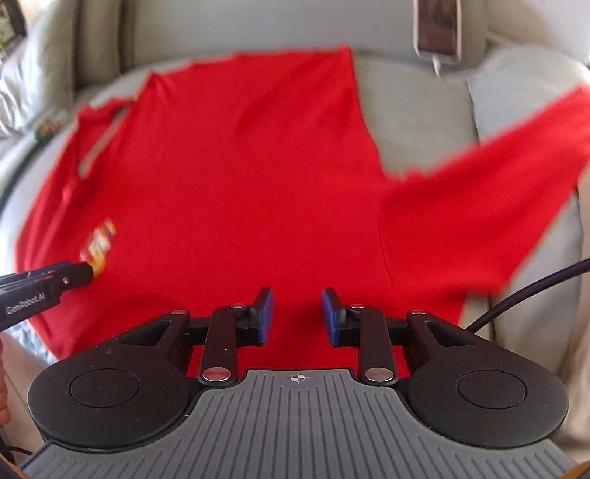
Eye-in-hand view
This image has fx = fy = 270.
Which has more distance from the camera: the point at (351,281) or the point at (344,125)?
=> The point at (344,125).
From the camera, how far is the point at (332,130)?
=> 0.292m.
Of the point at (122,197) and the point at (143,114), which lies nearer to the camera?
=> The point at (122,197).
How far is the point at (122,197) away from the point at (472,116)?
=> 0.468m.
